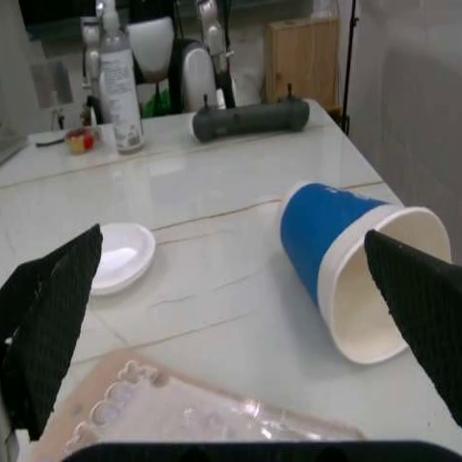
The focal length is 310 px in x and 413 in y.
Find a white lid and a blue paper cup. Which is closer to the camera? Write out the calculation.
White lid: pixel (118, 254), depth ≈ 33.8 cm
Blue paper cup: pixel (346, 250), depth ≈ 20.6 cm
Comparison: 20.6 < 33.8
Closer to the camera: blue paper cup
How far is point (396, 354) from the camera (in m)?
0.23
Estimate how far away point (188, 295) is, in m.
0.30
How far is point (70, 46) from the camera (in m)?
2.25
